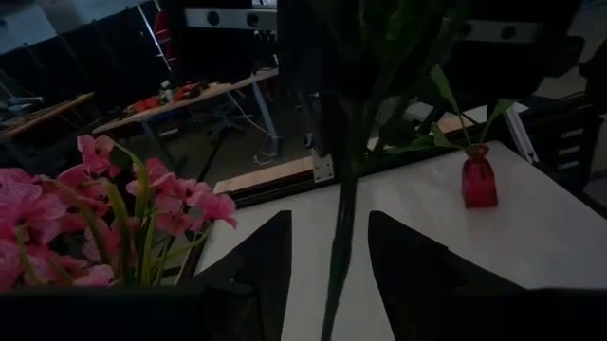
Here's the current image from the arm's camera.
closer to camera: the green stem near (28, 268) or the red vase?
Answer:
green stem
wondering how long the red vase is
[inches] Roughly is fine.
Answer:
4
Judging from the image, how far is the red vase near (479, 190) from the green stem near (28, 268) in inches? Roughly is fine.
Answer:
24
